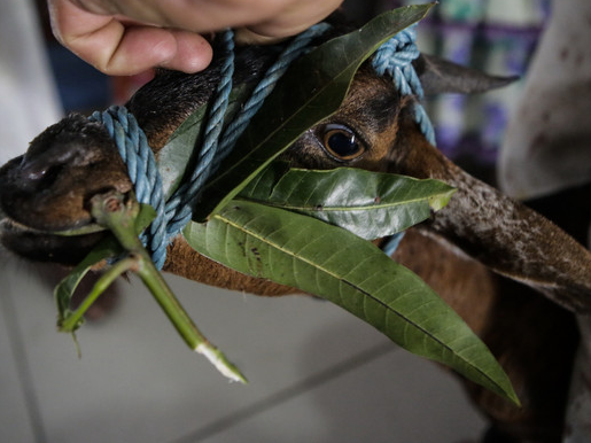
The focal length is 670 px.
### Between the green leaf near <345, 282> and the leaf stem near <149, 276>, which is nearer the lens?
the leaf stem

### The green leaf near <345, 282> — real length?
15.0 cm

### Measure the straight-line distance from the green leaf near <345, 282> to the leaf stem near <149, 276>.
9.2 cm

